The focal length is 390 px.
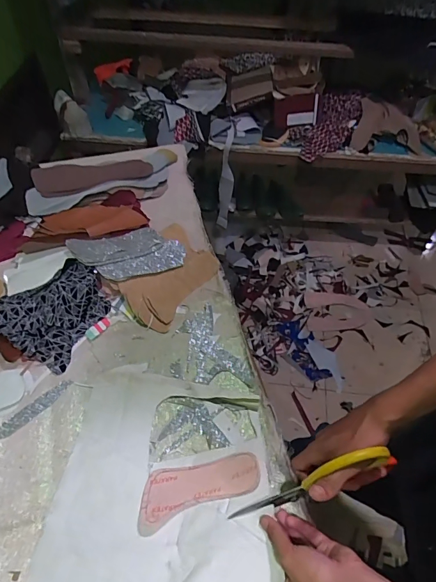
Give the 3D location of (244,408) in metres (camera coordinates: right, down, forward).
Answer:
(0.041, 0.183, 0.607)

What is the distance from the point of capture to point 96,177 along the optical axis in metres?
0.880

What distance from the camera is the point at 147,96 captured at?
122.3 centimetres

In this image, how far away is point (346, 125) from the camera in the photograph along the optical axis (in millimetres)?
1188

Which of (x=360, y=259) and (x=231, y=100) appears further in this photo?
(x=360, y=259)

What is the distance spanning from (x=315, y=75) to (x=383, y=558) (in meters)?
1.466

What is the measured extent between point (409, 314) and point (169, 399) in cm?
134.5

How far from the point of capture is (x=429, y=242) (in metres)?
1.831

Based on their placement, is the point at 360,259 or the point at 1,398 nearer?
the point at 1,398

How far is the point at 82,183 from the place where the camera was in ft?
2.857

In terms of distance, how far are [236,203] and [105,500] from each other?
1.213 m

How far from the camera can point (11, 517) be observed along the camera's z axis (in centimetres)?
51.2

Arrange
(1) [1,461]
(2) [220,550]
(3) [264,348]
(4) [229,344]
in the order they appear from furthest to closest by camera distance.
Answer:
(3) [264,348] → (4) [229,344] → (1) [1,461] → (2) [220,550]

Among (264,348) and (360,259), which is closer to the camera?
(264,348)

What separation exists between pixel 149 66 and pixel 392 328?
132.5 centimetres

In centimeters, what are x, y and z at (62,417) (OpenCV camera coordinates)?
(-23.6, 19.2, 59.2)

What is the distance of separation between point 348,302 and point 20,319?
52.54 inches

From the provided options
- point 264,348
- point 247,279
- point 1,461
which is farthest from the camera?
point 247,279

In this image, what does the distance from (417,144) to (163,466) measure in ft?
4.246

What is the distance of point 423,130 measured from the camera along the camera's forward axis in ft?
3.997

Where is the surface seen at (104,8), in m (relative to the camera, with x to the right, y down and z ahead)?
(-0.308, -0.766, 1.060)

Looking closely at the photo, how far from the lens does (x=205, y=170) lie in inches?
58.47

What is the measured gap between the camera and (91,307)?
0.684 metres
